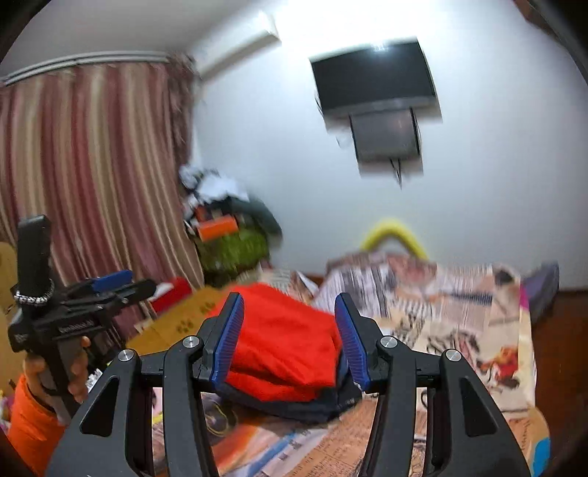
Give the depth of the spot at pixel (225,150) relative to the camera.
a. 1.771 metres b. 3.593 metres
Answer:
a. 1.771 metres
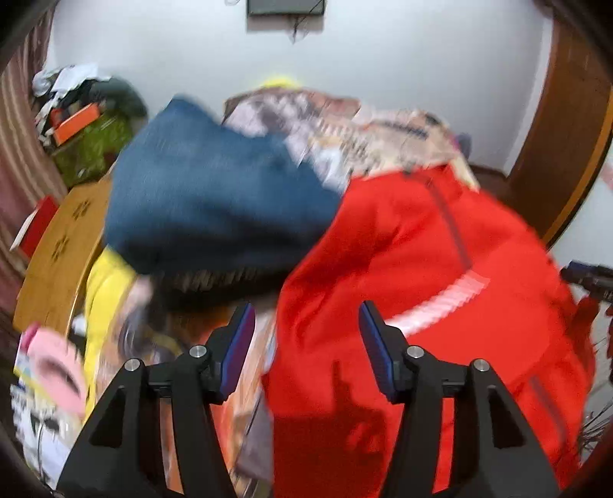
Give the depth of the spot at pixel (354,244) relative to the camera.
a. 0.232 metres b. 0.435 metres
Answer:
a. 0.232 metres
